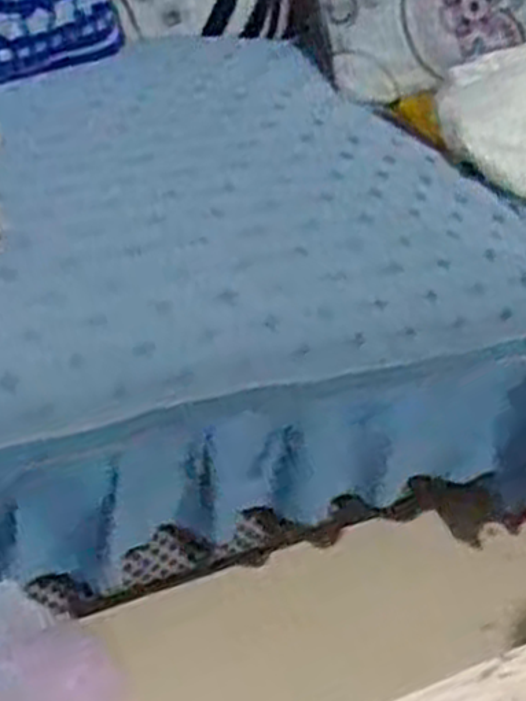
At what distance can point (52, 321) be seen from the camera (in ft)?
3.261

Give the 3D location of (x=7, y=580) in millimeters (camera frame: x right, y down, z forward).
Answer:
(-246, 225, 1069)

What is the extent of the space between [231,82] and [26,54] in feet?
0.740

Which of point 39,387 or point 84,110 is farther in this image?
point 84,110

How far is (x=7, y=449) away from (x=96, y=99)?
0.468 m

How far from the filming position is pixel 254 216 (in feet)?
3.662

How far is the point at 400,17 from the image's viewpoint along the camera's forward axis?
1.398 m

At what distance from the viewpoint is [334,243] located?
1114 millimetres

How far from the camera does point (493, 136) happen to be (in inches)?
50.22

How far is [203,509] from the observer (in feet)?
3.781

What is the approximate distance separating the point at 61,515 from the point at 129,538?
9.6 cm

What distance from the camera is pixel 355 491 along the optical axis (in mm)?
1221

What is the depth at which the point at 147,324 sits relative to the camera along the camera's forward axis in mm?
1016

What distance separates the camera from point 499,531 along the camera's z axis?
141.2 centimetres

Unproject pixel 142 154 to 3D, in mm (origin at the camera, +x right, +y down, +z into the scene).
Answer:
(-121, -198, 1157)

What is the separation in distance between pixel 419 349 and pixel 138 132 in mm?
375

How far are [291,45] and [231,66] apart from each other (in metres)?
0.140

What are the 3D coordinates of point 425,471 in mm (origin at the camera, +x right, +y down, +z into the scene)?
(188, 140, 1237)

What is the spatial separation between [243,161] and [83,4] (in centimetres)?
28.3
